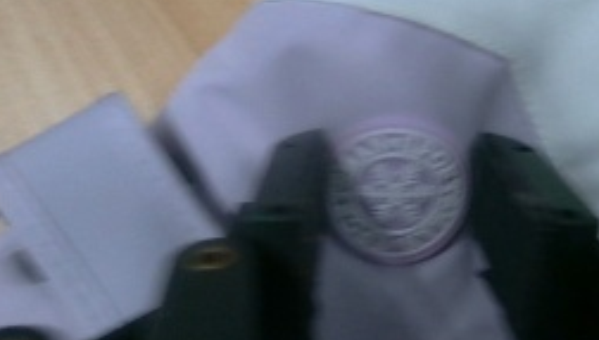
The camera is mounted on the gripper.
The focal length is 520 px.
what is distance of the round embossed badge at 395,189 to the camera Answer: 9.9 cm
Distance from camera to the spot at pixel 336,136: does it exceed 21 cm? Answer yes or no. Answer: no
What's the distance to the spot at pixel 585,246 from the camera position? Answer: 6.7 cm
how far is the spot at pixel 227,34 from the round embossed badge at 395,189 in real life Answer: 7.1 cm
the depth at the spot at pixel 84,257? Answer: 9.2 cm
